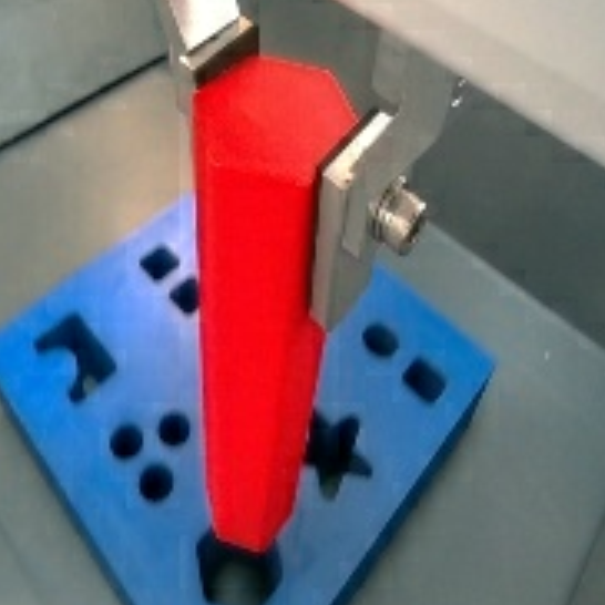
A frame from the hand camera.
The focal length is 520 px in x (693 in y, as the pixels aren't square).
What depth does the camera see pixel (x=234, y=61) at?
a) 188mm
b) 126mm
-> b
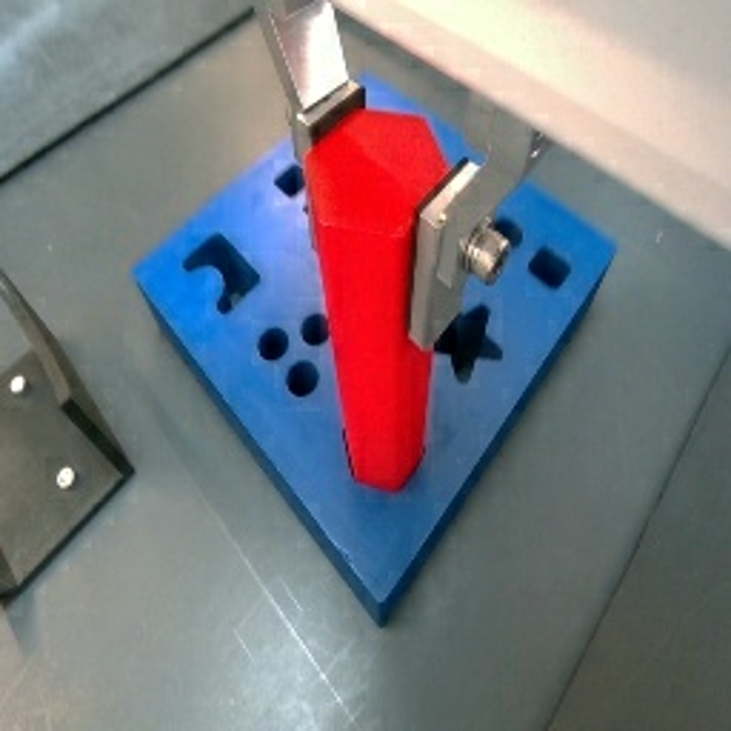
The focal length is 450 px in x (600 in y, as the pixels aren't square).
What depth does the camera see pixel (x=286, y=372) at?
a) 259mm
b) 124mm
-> a
